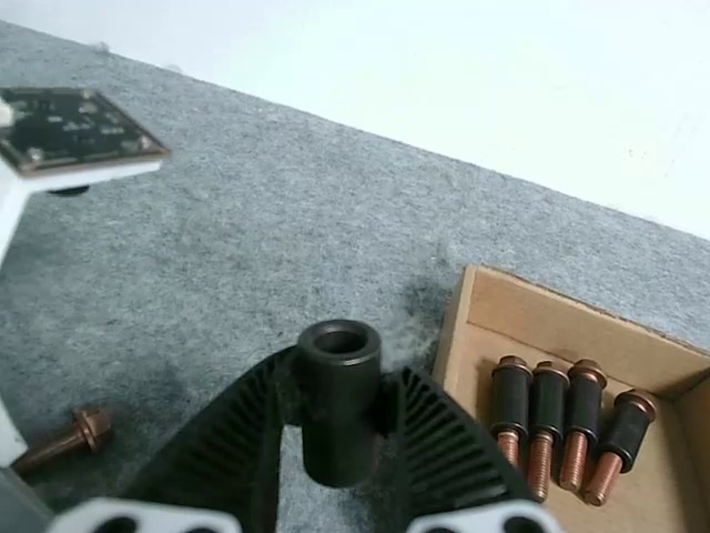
Between the black sleeve @ (337,400) and the spot at (142,347), the object deeper in the scene is the spot at (142,347).
Between the spot at (373,505) and the spot at (387,98), the object deeper in the scene is the spot at (387,98).
Between the spot at (75,31) and the spot at (643,359), the object deeper in the scene is the spot at (75,31).
